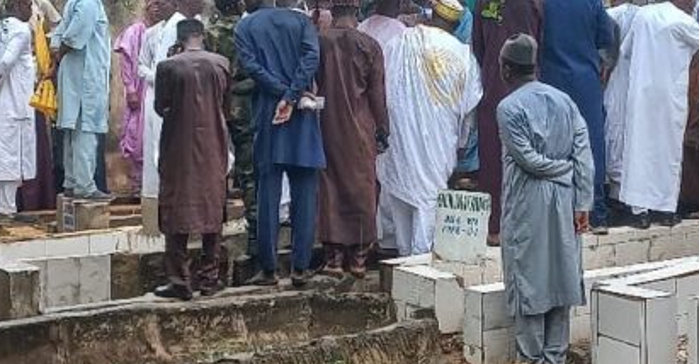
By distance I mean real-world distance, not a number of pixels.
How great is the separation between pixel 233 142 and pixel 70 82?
1.94 meters

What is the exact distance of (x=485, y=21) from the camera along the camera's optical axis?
350 inches

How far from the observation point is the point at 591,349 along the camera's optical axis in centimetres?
692

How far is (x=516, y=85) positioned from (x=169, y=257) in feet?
7.61

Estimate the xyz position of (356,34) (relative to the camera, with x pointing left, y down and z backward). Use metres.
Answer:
(-0.04, -0.90, -8.32)

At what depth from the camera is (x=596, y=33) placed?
875 centimetres

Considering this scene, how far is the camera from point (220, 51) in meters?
8.82

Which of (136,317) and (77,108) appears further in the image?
(77,108)

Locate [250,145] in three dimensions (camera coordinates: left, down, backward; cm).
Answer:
(63, -23, -875)

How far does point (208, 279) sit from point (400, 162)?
1.59 metres

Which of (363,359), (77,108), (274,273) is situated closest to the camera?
(363,359)

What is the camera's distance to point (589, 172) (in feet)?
22.5

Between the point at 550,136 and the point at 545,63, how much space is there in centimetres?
213

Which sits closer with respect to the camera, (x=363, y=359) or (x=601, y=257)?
(x=363, y=359)

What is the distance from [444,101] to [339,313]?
1.84 meters

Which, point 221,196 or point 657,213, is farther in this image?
point 657,213

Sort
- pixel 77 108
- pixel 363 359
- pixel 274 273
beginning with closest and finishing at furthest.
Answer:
pixel 363 359
pixel 274 273
pixel 77 108

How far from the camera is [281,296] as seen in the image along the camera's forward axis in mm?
7587

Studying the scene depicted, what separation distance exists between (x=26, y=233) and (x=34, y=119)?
1.14 m

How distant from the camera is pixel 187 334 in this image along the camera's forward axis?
7267mm

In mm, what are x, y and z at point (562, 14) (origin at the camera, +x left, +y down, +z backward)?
(-1360, -1071, -8683)

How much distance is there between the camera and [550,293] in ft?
22.1

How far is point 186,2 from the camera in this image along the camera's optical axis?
9.17 metres
